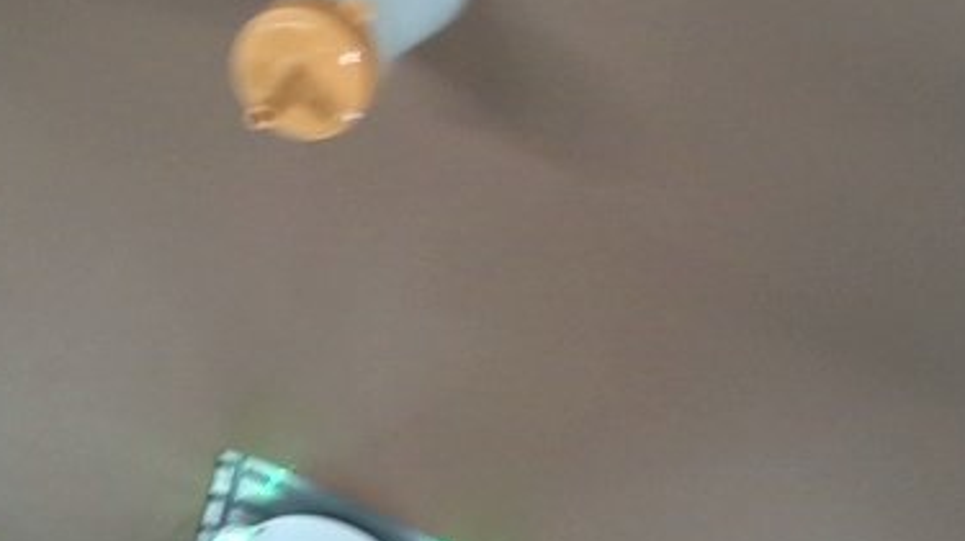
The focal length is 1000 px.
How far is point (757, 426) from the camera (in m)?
0.60
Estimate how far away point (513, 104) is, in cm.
53.1
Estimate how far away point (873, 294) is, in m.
0.53
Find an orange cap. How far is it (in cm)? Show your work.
Position in the image: (302, 63)
Edges: (232, 66), (376, 66)
Apparent size = 376 - 232 = 144 px
Actual size ≈ 5.6 cm
Depth = focal length · actual size / apparent size = 1000 · 5.6 / 144 = 38.9 cm
